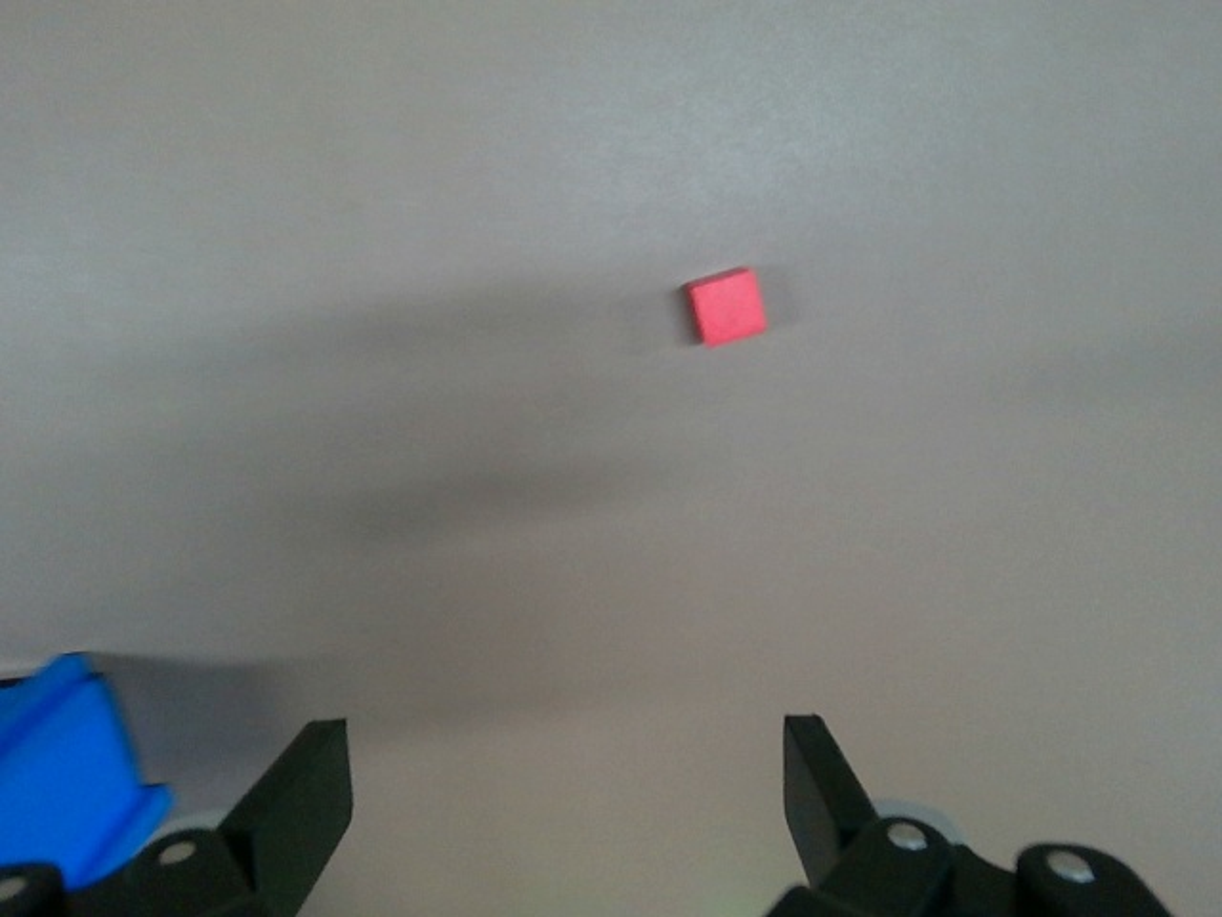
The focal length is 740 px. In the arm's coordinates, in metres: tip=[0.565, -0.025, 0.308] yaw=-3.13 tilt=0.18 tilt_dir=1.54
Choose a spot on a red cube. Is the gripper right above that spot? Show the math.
Red cube: pixel (724, 306)
Where the gripper would land: (596, 410)
Offset right in the picture ≈ 0.074 m
Offset up in the picture ≈ 0.065 m
Picture right, in the arm's axes = (cos(yaw), sin(yaw)) = (cos(-3.13), sin(-3.13)) = (-1.000, -0.012)
Picture up, in the arm's axes = (-sin(yaw), cos(yaw)) = (0.012, -1.000)
Move = offset right × picture right + offset up × picture up = 0.074 × (-1.000, -0.012) + 0.065 × (0.012, -1.000) = (-0.073, -0.066) m
New position = tip + move = (0.565, -0.025) + (-0.073, -0.066) = (0.492, -0.091) m
Distance to move = √((-0.073)² + (-0.066)²) = 0.098 m
Lined up (within 0.02 m)? 0.098 ≥ 0.02, so no
